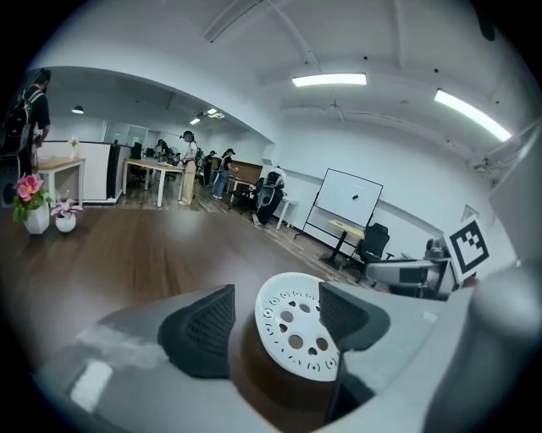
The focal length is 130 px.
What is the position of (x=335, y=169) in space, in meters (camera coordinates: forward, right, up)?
(2.586, 1.323, 1.156)

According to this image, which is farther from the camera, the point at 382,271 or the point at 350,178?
the point at 350,178

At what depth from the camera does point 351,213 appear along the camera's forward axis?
2323 mm

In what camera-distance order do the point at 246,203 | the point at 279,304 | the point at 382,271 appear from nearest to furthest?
1. the point at 382,271
2. the point at 279,304
3. the point at 246,203

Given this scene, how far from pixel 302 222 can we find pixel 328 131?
2369 mm

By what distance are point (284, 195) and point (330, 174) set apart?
3.752 ft

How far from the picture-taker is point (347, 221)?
8.040ft

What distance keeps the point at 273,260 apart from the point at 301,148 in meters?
3.386

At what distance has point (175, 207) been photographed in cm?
209.2

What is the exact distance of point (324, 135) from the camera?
264.8cm

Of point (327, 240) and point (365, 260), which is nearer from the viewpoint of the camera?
point (365, 260)

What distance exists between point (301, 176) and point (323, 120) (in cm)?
157.4

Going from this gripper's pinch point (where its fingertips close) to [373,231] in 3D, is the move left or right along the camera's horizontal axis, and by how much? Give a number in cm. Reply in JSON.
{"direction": "right", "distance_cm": 183.0}

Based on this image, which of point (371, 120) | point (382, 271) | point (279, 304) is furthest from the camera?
point (371, 120)

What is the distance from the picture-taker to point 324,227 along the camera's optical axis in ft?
9.132

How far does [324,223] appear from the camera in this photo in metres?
2.778

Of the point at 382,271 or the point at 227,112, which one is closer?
the point at 382,271

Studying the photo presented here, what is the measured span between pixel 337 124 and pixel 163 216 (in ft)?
11.787

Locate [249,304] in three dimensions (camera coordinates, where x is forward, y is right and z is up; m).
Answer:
(0.211, -0.050, -0.156)

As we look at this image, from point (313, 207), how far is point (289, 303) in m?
2.851

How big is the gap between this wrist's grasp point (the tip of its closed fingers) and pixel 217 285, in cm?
18.6

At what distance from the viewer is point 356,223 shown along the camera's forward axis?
2.281 m

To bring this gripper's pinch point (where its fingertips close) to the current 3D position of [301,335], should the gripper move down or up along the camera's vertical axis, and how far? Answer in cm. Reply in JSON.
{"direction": "down", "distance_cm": 14.3}

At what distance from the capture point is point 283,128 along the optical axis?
10.569 feet

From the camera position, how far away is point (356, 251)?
2114 mm

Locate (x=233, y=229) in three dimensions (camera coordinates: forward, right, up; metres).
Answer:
(0.490, -0.170, -0.033)

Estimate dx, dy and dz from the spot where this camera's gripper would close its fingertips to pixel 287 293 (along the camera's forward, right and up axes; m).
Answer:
(0.146, 0.016, -0.105)
